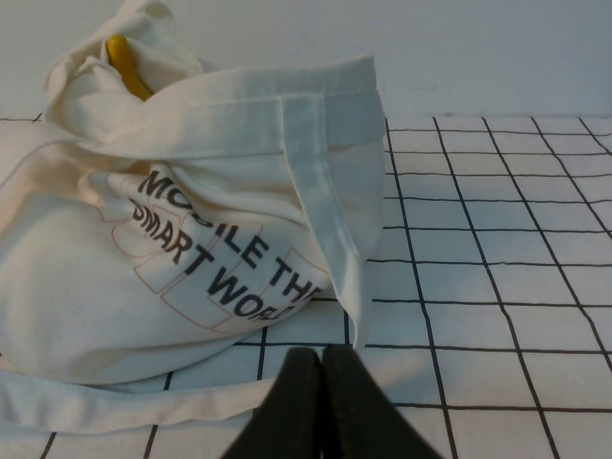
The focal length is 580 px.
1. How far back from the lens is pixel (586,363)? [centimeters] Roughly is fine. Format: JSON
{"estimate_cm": 31}
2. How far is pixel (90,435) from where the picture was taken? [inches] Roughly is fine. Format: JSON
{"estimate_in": 10}
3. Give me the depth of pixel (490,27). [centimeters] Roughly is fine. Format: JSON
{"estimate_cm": 49}
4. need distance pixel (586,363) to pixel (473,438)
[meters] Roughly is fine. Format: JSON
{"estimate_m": 0.24}
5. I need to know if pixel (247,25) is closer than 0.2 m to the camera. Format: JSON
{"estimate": false}
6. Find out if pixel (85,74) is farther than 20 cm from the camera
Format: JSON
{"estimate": true}
